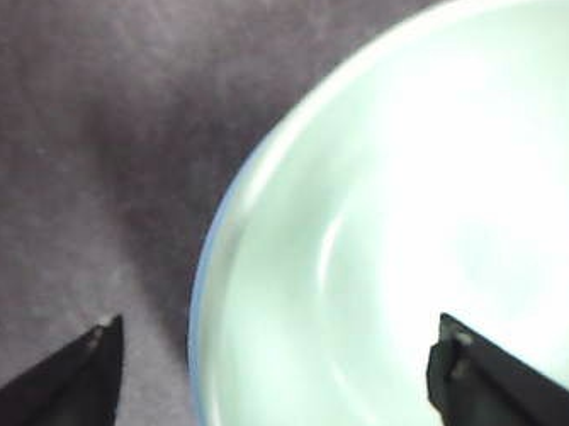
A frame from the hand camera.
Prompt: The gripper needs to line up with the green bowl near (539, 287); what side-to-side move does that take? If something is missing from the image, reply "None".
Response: 77 millimetres right

